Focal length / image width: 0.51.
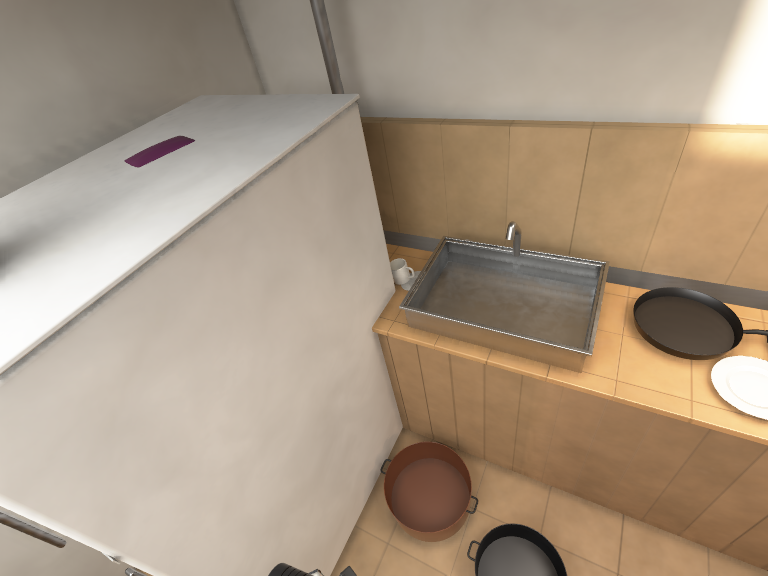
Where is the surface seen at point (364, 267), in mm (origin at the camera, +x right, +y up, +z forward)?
(-79, 83, 1635)

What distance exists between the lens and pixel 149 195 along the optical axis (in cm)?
103.2

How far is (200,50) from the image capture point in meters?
1.868

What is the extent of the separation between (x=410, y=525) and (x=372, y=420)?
58.3 cm

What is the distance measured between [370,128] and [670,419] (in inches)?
66.64

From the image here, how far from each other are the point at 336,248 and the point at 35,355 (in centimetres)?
89.0

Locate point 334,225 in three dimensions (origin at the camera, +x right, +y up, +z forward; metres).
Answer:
(-0.170, 0.215, 1.391)

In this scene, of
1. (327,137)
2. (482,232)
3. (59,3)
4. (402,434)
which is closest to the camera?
(327,137)

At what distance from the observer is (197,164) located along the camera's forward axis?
3.713ft

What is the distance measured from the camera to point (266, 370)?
1.230 m

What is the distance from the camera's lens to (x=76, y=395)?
76.2cm

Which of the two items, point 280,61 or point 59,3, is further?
point 280,61

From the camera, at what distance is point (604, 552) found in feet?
6.081

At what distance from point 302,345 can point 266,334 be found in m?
0.194

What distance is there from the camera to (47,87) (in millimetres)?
1406

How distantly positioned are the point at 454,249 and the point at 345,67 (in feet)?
3.326

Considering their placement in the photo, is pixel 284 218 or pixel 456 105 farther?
pixel 456 105

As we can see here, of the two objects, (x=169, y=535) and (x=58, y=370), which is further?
(x=169, y=535)

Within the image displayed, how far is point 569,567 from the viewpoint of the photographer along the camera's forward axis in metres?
1.835

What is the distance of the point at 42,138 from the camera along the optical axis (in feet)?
4.668

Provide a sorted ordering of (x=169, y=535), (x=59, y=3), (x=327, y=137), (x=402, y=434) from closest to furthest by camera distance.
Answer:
(x=169, y=535) → (x=327, y=137) → (x=59, y=3) → (x=402, y=434)

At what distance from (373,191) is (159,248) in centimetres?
89.7

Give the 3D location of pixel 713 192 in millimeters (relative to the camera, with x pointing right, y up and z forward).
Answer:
(1189, 345, 1460)
